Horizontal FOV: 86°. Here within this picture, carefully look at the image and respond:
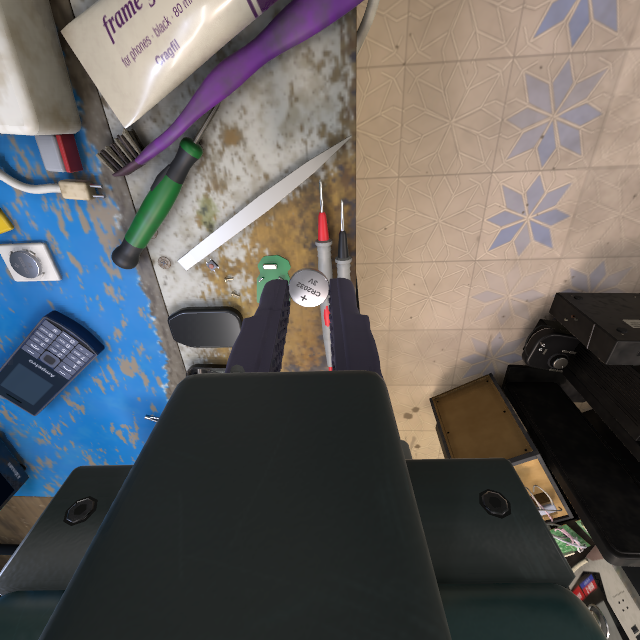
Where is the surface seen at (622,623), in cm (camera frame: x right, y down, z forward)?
(87.9, 88.2, 98.4)

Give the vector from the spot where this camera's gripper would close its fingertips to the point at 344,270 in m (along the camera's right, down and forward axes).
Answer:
(0.021, -0.020, 0.055)

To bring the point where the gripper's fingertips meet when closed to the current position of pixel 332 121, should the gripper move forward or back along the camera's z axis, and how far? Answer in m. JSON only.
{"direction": "forward", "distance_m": 0.021}

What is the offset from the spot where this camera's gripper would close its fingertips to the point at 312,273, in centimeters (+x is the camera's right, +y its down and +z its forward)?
(0.2, -0.9, -0.9)

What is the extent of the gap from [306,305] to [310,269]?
0.062 feet

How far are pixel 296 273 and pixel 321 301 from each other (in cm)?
1.9

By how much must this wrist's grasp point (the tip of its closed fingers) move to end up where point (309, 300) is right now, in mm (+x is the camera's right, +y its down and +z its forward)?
(0, 3, -2)

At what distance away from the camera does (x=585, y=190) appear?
2.921 ft

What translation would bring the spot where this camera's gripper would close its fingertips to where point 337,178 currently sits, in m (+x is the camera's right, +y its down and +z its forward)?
(0.016, -0.072, 0.035)

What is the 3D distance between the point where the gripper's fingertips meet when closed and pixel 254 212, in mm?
79

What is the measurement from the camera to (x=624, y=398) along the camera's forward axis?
86.8 cm

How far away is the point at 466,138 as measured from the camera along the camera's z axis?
846 mm

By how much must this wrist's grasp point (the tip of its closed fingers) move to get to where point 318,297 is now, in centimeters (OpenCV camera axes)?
(0.5, 0.2, -0.3)

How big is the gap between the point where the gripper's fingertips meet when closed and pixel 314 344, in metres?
0.102

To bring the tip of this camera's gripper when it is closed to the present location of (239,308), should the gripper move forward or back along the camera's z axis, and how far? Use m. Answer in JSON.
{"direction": "forward", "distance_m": 0.085}

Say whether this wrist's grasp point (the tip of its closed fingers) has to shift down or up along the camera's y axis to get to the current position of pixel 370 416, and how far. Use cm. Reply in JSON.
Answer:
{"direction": "down", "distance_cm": 2.5}

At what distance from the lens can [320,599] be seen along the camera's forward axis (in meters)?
0.026

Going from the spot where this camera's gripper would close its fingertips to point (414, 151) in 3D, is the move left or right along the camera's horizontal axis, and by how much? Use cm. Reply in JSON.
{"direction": "right", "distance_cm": 24.7}

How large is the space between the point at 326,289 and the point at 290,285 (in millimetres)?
17

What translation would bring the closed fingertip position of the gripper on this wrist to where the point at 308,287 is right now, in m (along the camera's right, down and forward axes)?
(0.000, -0.003, -0.006)
